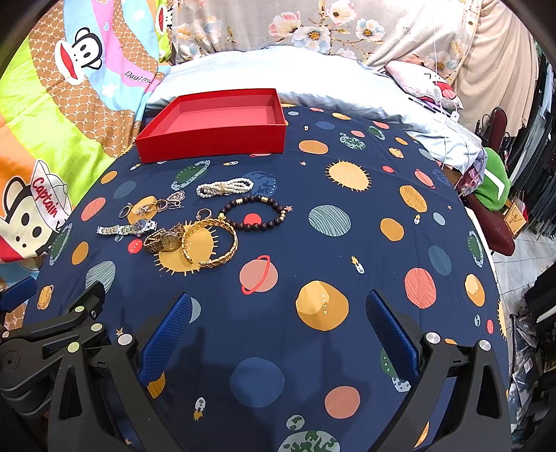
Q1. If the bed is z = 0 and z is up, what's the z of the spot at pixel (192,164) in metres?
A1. 0.000

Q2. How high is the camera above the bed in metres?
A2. 0.178

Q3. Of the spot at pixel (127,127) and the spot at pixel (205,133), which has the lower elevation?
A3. spot at pixel (127,127)

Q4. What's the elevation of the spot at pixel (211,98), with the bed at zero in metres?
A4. 0.028

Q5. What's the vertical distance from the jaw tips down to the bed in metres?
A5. 0.053

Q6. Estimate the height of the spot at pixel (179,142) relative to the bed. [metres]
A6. 0.032

